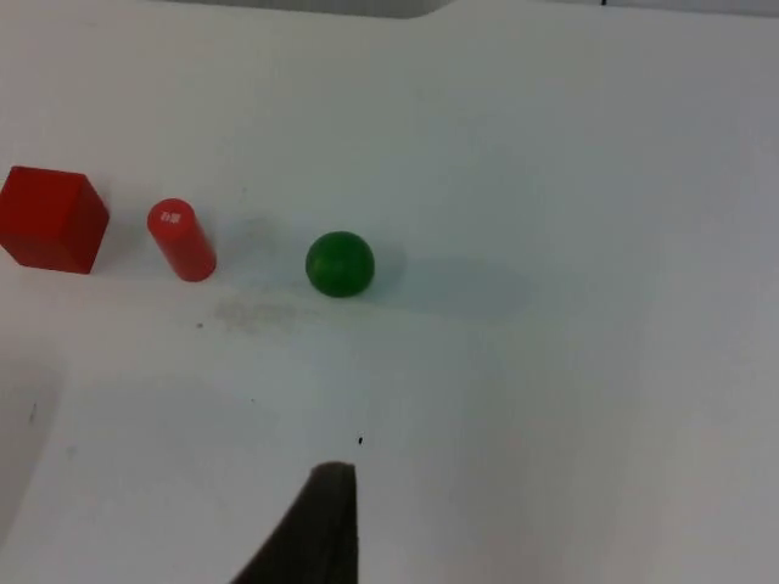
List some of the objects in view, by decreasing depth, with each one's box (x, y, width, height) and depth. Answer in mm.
- green ball: [306, 231, 69, 67], 464 mm
- red cube: [0, 167, 108, 107], 463 mm
- red cylinder: [147, 198, 70, 84], 450 mm

